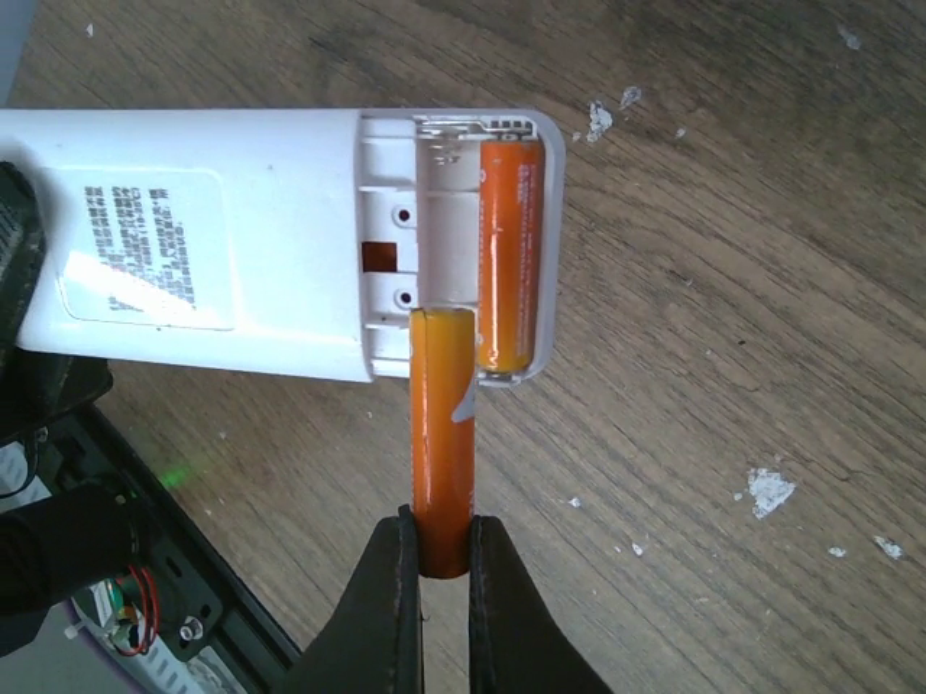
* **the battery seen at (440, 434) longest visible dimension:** 0.042 metres
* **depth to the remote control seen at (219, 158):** 0.104 metres
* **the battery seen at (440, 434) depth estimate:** 0.085 metres
